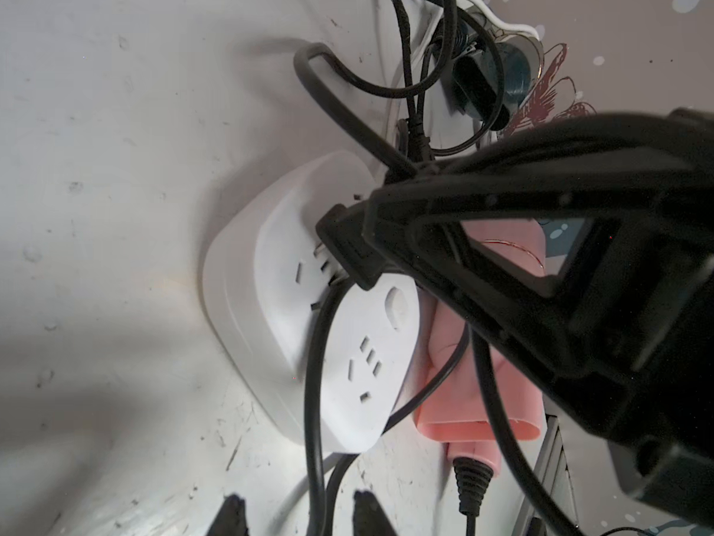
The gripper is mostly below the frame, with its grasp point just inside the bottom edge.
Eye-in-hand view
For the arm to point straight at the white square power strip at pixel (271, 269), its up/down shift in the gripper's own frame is 3.6 cm up.
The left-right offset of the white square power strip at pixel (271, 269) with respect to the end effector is 0.8 cm left.
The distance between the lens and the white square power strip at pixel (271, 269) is 12.3 cm.
